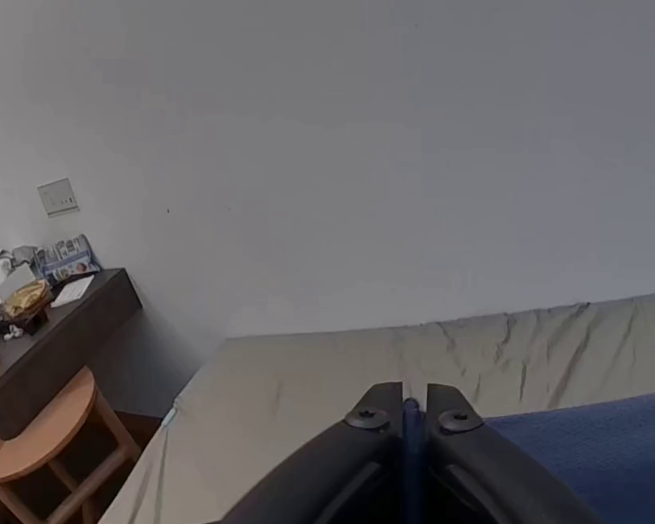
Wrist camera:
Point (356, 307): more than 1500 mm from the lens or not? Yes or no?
No.
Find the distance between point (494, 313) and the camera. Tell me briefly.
Looks like 993 mm.
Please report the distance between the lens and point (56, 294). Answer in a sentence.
I'd say 1213 mm.
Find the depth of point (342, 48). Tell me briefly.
Roughly 806 mm.
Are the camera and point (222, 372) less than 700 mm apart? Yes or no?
No.
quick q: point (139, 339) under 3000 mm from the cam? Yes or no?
Yes.
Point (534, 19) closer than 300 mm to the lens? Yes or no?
No.
